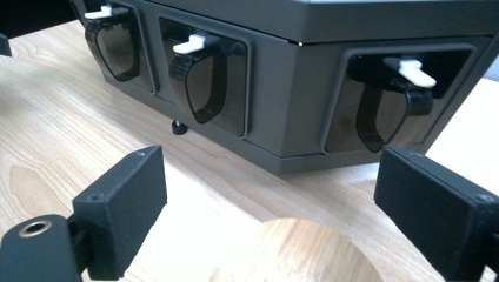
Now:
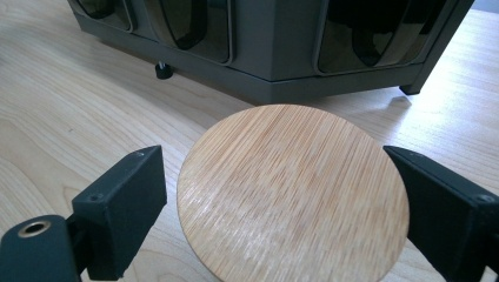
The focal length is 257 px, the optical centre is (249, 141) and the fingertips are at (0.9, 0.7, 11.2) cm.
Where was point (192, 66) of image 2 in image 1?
[208, 131]
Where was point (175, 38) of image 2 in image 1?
[194, 110]
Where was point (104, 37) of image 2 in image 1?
[127, 91]
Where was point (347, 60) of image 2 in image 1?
[351, 143]
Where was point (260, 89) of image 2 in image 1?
[271, 162]
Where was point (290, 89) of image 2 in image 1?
[297, 164]
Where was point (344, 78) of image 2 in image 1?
[347, 154]
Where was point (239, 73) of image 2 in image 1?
[252, 146]
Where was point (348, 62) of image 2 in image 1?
[352, 145]
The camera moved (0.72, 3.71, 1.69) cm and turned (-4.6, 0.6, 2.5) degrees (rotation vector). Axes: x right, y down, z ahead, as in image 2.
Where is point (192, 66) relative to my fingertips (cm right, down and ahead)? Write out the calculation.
Same point in image 1: (208, 131)
Lens distortion: small
Without the rotation = (208, 131) rotated by (4.6, -0.6, -2.5) degrees = (204, 112)
Shift in y = 112 - 66 = 46 px
Pixels from centre = 112 - 141 = -29 px
Depth = (focal length * move down - pixels from centre * move ahead) / shift = (257 * 3.71 - (-29) * 1.69) / 46 = (953.47 - (-49.01)) / 46 = 1002.48 / 46 = 21.8 cm
Right of the camera = (x - centre x) * depth / focal length = (192 - 249) * 21.8 / 257 = -4.8 cm
Down from the camera = (y - centre y) * depth / focal length = (66 - 141) * 21.8 / 257 = -6.4 cm
From the fingertips = (right, down, depth) - fingertips = (-4.8, -6.4, 21.8) - (0.9, 0.7, 11.2) = (-5.7, -7.1, 10.6) cm
Is that point where the fingertips would close? no
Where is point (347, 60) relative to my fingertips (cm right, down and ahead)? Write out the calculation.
Same point in image 1: (351, 143)
Lens distortion: small
Without the rotation = (351, 143) rotated by (4.6, -0.6, -2.5) degrees = (348, 118)
Shift in y = 118 - 60 = 58 px
Pixels from centre = 118 - 141 = -23 px
Depth = (focal length * move down - pixels from centre * move ahead) / shift = (257 * 3.71 - (-23) * 1.69) / 58 = (953.47 - (-38.87)) / 58 = 992.34 / 58 = 17.1 cm
Right of the camera = (x - centre x) * depth / focal length = (347 - 249) * 17.1 / 257 = 6.5 cm
Down from the camera = (y - centre y) * depth / focal length = (60 - 141) * 17.1 / 257 = -5.4 cm
From the fingertips = (right, down, depth) - fingertips = (6.5, -5.4, 17.1) - (0.9, 0.7, 11.2) = (5.6, -6.1, 5.9) cm
Is that point where the fingertips would close? no
